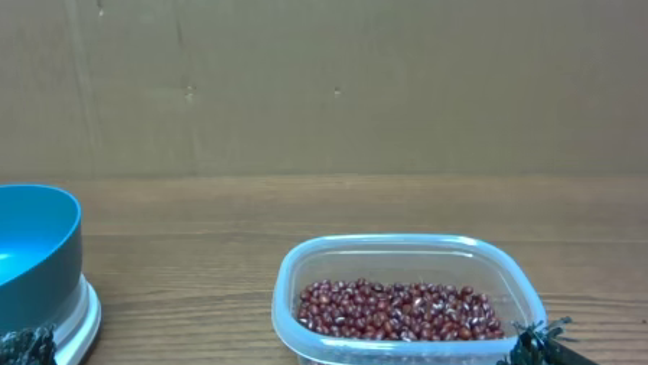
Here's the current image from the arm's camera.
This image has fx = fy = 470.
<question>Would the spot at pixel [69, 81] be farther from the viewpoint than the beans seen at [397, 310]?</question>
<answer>yes</answer>
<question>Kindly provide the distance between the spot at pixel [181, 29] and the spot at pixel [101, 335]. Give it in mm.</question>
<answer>Best guess: 375 mm.</answer>
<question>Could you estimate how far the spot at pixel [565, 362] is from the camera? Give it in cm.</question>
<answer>The camera is 8.3 cm from the spot at pixel [565, 362].</answer>
